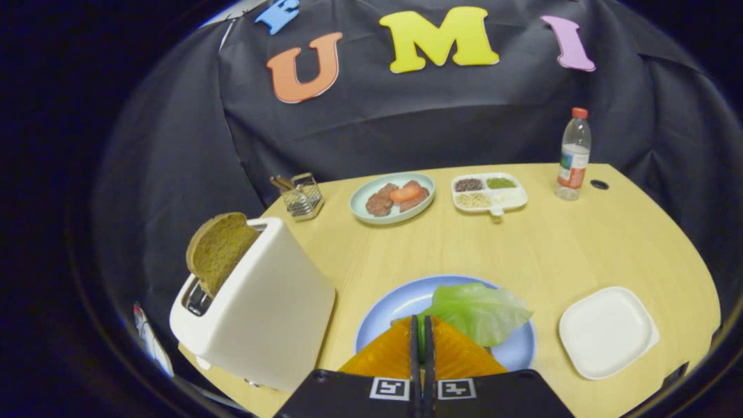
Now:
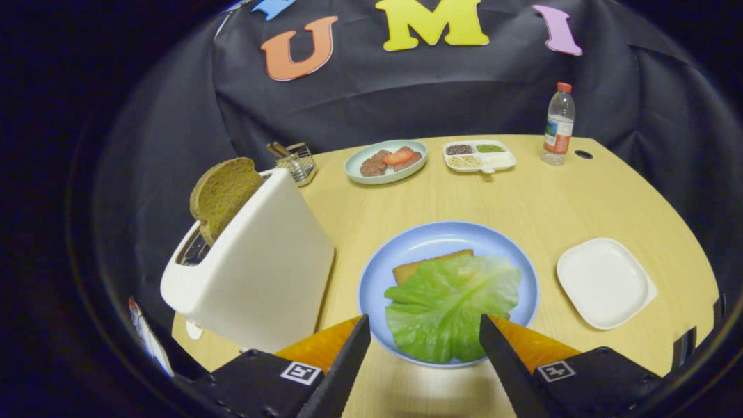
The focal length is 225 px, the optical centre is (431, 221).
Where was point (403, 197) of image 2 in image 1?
[407, 240]
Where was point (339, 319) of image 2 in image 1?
[337, 362]
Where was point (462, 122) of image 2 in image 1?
[474, 149]
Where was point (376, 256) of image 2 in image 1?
[374, 308]
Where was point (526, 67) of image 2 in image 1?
[538, 87]
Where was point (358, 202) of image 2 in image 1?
[362, 243]
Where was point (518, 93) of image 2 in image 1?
[531, 117]
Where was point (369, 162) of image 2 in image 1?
[375, 198]
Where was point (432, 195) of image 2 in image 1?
[437, 239]
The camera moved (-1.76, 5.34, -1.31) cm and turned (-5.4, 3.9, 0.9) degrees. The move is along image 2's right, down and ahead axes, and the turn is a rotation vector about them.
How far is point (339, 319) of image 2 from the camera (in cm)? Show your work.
Same point in image 1: (337, 362)
Lens distortion: too large to triangulate
Depth ≈ 23.6 cm
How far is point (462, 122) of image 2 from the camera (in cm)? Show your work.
Same point in image 1: (474, 149)
Lens distortion: too large to triangulate
Depth ≈ 72.7 cm
